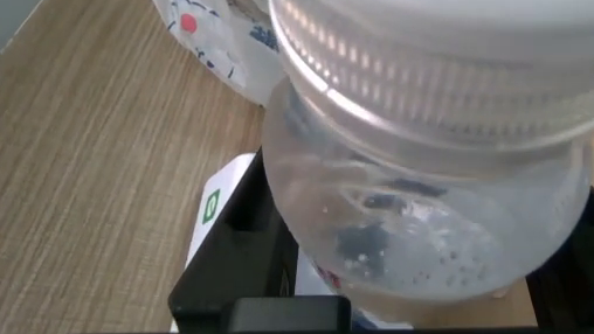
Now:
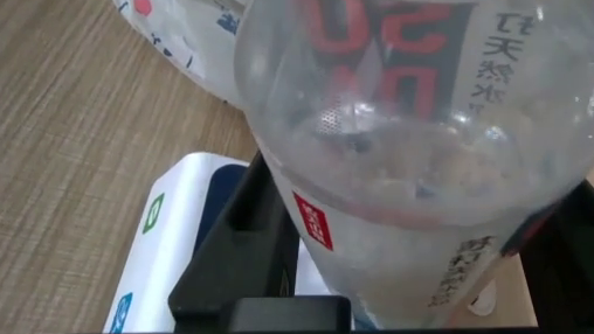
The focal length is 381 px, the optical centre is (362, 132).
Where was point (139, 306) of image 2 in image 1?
hidden
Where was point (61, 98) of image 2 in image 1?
[127, 109]
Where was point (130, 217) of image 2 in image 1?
[189, 210]
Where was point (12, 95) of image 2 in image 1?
[89, 107]
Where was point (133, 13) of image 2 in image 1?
[181, 31]
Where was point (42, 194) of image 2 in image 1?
[119, 191]
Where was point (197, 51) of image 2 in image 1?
[238, 64]
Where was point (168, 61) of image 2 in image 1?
[211, 72]
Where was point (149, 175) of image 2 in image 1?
[202, 173]
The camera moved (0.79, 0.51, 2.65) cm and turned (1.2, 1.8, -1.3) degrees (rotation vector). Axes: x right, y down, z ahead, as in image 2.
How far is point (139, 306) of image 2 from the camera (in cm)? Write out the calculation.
Same point in image 1: hidden, so can't triangulate
Depth ~ 14.6 cm
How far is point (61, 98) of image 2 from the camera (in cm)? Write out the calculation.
Same point in image 1: (127, 109)
Lens distortion: small
With the camera's turn undone = (127, 109) rotated by (-1.2, -1.8, 1.3) degrees = (111, 111)
Shift in x = 111 - 61 = 50 px
Pixels from centre = 111 - 362 = -251 px
Depth = (focal length * move right - pixels from centre * move ahead) / shift = (381 * 0.79 - (-251) * 2.65) / 50 = (300.99 - (-665.15)) / 50 = 966.14 / 50 = 19.3 cm
